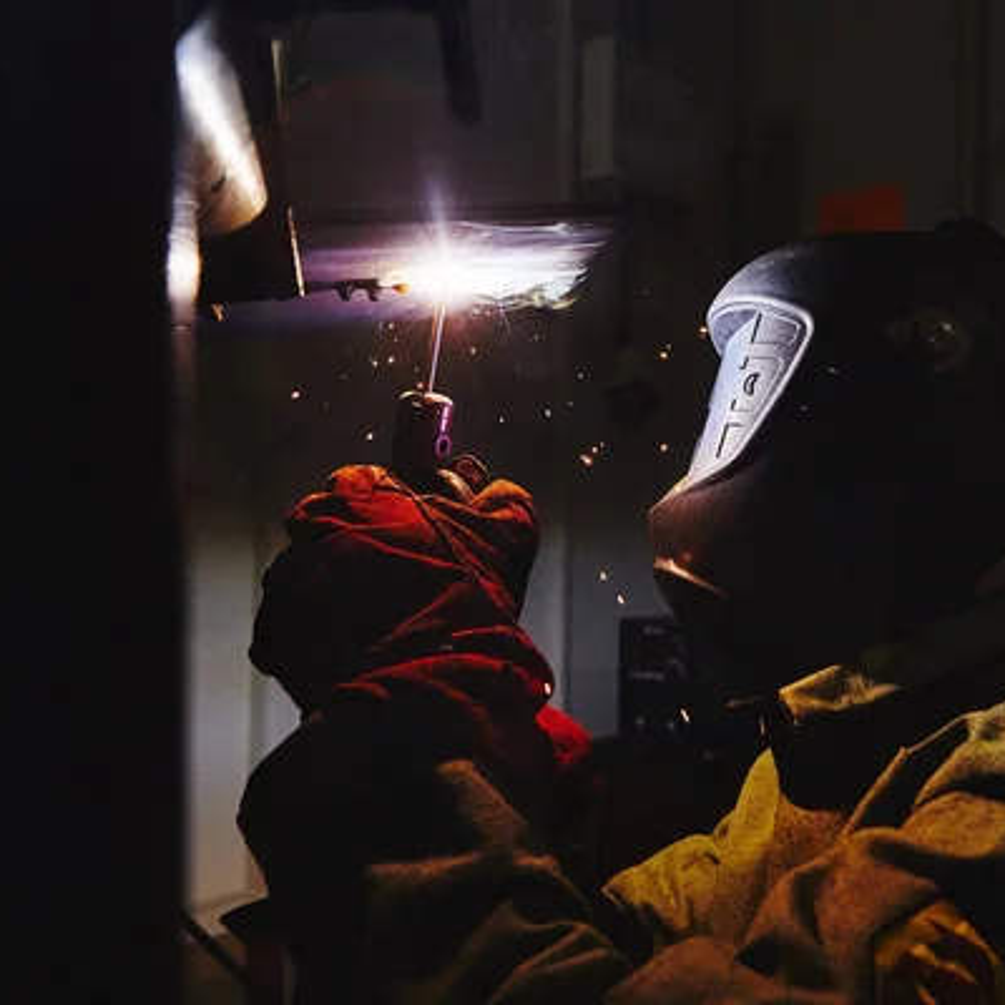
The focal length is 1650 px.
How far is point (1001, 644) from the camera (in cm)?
101.2
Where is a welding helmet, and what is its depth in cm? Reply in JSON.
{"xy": [880, 445], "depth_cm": 102.6}
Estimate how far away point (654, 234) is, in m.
1.22
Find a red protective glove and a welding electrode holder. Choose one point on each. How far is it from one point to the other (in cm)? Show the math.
Red protective glove: pixel (418, 621), depth: about 98.4 cm
Welding electrode holder: pixel (433, 448), depth: about 104.1 cm
Gap in the image plane: about 10.5 cm
Depth gap = 104.1 - 98.4 = 5.7 cm
Straight-line distance = sqrt(gap in the image plane^2 + depth gap^2) = sqrt(10.5^2 + 5.7^2) = 11.9 cm
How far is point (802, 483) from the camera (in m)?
1.03
